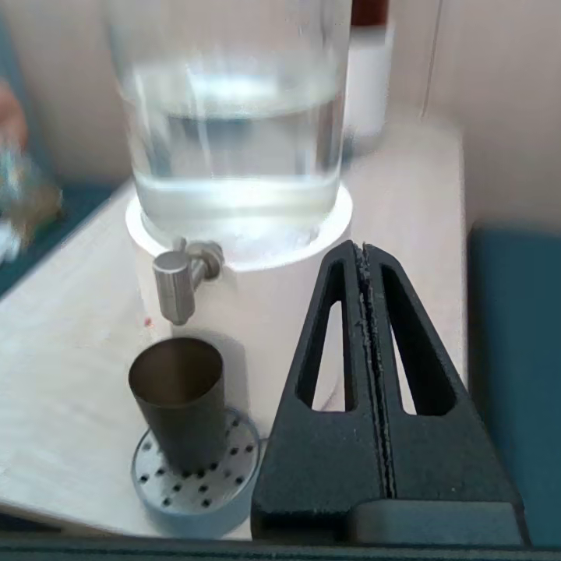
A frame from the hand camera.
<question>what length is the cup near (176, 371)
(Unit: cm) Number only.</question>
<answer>12.2</answer>
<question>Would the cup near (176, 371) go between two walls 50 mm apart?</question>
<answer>No</answer>
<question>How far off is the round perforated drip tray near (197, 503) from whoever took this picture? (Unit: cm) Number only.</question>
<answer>43.6</answer>
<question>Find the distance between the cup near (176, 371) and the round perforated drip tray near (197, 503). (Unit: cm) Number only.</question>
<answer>11.7</answer>
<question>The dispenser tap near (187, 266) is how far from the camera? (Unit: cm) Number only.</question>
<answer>35.4</answer>
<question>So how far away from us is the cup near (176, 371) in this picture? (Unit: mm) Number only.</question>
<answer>437</answer>
